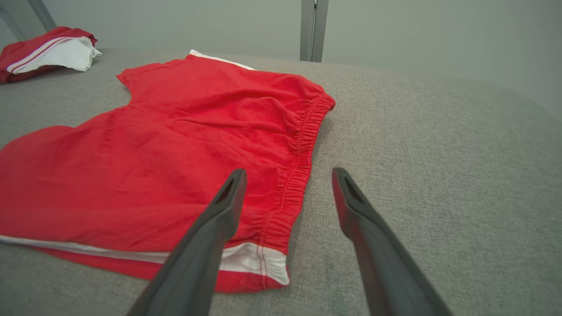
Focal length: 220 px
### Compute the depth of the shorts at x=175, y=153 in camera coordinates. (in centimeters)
18.3 centimeters.

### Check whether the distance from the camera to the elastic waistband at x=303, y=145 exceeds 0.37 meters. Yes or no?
No.

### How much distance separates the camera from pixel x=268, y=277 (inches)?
4.9 inches.

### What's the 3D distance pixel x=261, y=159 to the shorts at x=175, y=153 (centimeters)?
7.4 centimeters.

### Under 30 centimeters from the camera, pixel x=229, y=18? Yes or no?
No.

